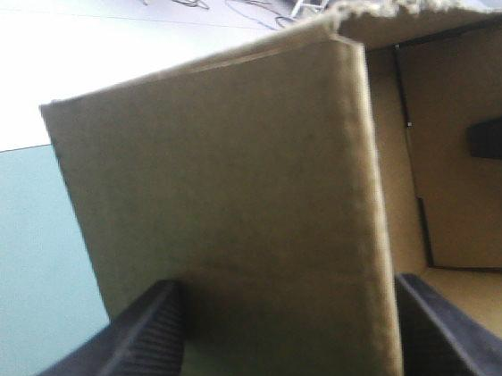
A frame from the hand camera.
**Question:** gripper to the box at column 224, row 161: go left or go right?
**Answer:** Left.

**Question:** Estimate the camera's range to the box at column 224, row 161.
**Answer:** 3.8 in.

